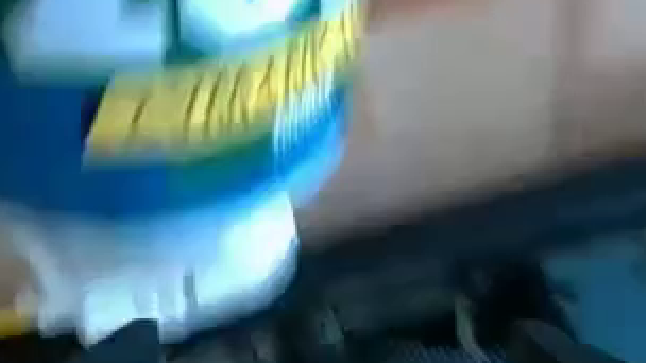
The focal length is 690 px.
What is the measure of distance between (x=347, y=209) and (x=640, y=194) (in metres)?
0.08

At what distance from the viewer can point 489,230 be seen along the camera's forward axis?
0.608 ft

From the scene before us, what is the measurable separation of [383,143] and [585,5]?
0.06 meters

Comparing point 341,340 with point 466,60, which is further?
point 341,340

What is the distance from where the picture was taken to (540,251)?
0.606 feet

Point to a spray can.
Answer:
(162, 64)

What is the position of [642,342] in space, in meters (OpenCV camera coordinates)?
(0.072, 0.037, 0.156)

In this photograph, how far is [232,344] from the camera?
0.18m

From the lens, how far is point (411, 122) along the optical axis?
17.2 cm

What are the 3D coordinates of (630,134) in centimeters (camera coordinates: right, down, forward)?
(8.2, -1.2, 19.1)

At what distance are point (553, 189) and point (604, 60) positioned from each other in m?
0.04

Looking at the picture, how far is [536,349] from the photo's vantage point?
0.313 ft

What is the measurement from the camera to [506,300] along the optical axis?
177mm

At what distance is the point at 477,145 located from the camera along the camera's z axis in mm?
183

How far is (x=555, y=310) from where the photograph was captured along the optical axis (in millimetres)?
171

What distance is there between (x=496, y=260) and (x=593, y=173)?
0.04 meters
